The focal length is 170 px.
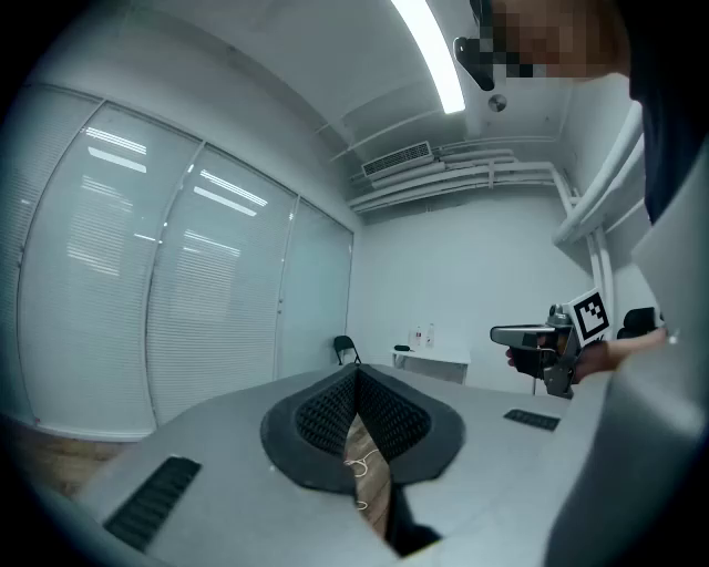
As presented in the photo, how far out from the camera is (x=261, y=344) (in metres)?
1.38

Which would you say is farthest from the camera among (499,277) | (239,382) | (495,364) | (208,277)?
(499,277)

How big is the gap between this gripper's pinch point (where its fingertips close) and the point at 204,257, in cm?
149.6

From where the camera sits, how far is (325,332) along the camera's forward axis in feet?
6.82

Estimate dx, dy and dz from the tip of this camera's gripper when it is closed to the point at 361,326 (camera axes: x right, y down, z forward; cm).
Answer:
(8.5, 60.5, 236.8)

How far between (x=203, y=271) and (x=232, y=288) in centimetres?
26.7

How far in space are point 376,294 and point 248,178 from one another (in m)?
2.12

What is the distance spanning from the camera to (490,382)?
4.751ft

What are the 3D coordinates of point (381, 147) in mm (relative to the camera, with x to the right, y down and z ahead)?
(378, -1961, 2022)

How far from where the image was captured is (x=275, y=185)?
60.04 inches

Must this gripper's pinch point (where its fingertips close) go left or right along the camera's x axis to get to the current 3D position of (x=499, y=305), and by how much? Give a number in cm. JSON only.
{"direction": "right", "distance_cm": 167.0}

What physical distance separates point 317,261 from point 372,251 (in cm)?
102.1

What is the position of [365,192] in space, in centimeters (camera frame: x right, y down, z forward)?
(16.1, -154.9, 264.1)

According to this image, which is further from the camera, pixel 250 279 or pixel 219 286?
pixel 250 279

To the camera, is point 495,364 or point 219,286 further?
point 495,364

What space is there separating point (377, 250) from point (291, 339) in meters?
1.80

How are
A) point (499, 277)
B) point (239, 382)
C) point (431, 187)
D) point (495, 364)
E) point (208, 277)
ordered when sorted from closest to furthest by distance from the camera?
1. point (208, 277)
2. point (239, 382)
3. point (495, 364)
4. point (499, 277)
5. point (431, 187)

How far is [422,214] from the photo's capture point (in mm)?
2349

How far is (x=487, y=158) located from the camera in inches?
55.36

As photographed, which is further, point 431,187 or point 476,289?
point 431,187

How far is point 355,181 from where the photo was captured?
259.2cm

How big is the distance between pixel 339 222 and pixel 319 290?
106.0cm

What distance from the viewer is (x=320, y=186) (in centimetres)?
205.7

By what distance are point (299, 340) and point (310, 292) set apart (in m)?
0.56

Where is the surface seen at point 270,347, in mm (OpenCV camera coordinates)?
(-818, 625, 1457)

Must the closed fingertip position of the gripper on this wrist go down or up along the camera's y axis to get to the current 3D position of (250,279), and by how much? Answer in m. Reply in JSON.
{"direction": "up", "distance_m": 0.081}

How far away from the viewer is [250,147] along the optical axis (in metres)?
1.23
